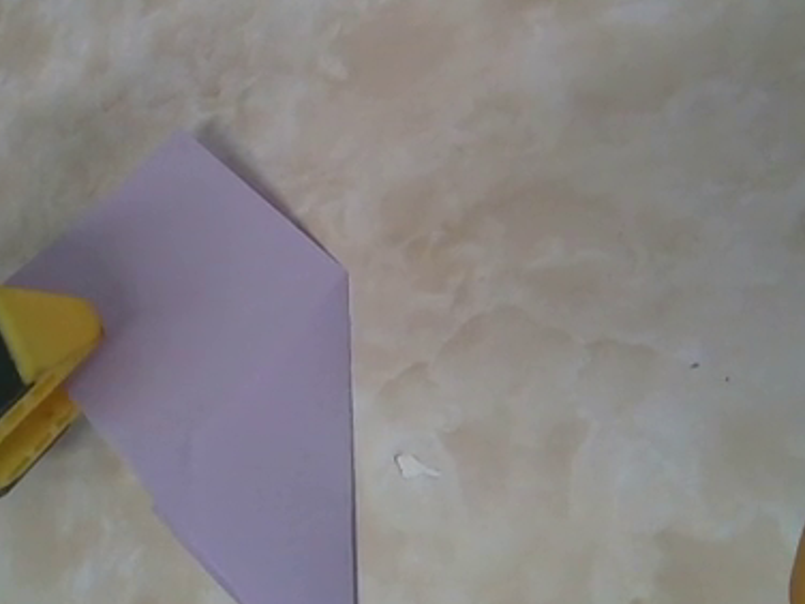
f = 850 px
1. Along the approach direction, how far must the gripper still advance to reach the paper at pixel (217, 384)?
171 millimetres
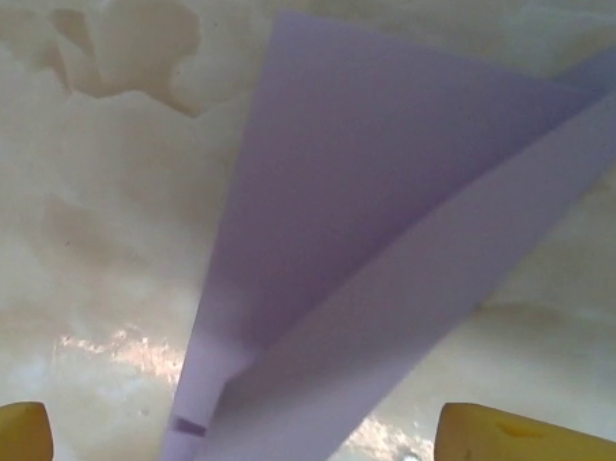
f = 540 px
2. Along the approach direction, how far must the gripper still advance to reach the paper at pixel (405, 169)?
47 millimetres
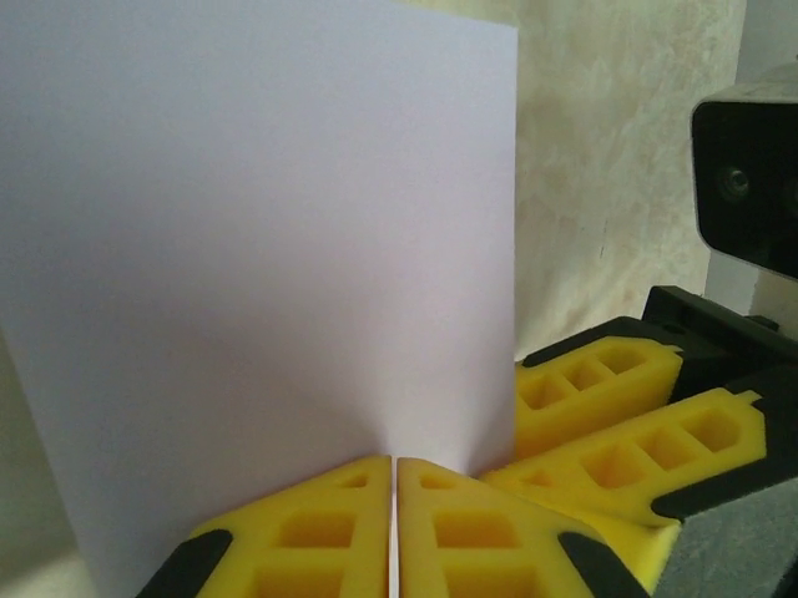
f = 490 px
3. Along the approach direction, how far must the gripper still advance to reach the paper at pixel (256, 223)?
9 millimetres
